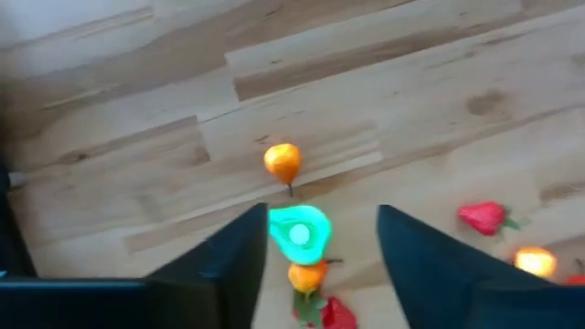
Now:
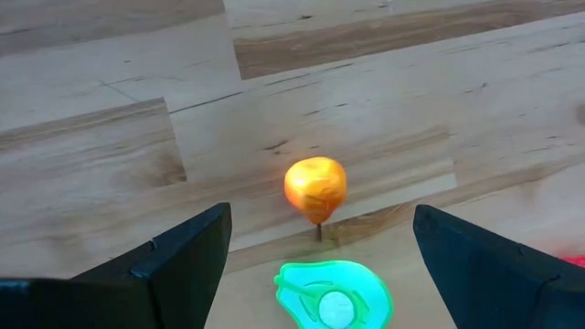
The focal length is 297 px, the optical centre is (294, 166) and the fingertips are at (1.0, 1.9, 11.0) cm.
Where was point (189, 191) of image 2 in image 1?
[212, 167]
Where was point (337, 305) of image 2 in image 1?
[300, 231]
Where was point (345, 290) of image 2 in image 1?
[305, 222]
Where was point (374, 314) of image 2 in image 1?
[320, 235]
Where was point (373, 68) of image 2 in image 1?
[319, 88]
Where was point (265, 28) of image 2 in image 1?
[251, 71]
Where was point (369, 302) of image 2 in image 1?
[318, 229]
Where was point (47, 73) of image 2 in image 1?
[134, 107]
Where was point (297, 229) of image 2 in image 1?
[278, 189]
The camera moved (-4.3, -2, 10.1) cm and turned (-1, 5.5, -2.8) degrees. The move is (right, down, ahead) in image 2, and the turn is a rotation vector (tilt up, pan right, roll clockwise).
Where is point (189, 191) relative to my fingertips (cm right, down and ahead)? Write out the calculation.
Same point in image 1: (212, 167)
Lens distortion: small
With the camera's turn undone = (212, 167) rotated by (1, -5.5, 2.8) degrees = (181, 157)
Parallax in y = 157 - 191 = -34 px
Pixels from centre = 157 - 166 = -9 px
Depth = (focal length * move down - pixels from centre * move ahead) / parallax = (297 * (-2) - (-9) * 10.1) / (-34) = (-594 - (-90.9)) / (-34) = -503.1 / (-34) = 14.8 cm
Right of the camera = (x - centre x) * depth / focal length = (189 - 294) * 14.8 / 297 = -5.2 cm
Down from the camera = (y - centre y) * depth / focal length = (191 - 166) * 14.8 / 297 = 1.2 cm
From the fingertips = (right, down, depth) - fingertips = (-5.2, 1.2, 14.8) - (1.0, 1.9, 11.0) = (-6.2, -0.7, 3.8) cm
If I closed now, would that point be between the fingertips? no
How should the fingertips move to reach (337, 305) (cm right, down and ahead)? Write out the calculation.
Same point in image 1: (300, 231)
Lens distortion: small
With the camera's turn undone = (300, 231) rotated by (1, -5.5, 2.8) degrees = (268, 225)
Parallax in y = 225 - 305 = -80 px
Pixels from centre = 225 - 166 = 59 px
Depth = (focal length * move down - pixels from centre * move ahead) / parallax = (297 * (-2) - 59 * 10.1) / (-80) = (-594 - 595.9) / (-80) = -1189.9 / (-80) = 14.9 cm
Right of the camera = (x - centre x) * depth / focal length = (337 - 294) * 14.9 / 297 = 2.2 cm
Down from the camera = (y - centre y) * depth / focal length = (305 - 166) * 14.9 / 297 = 7.0 cm
From the fingertips = (right, down, depth) - fingertips = (2.2, 7.0, 14.9) - (1.0, 1.9, 11.0) = (1.2, 5.1, 3.9) cm
If I closed now, would that point be between the fingertips? no
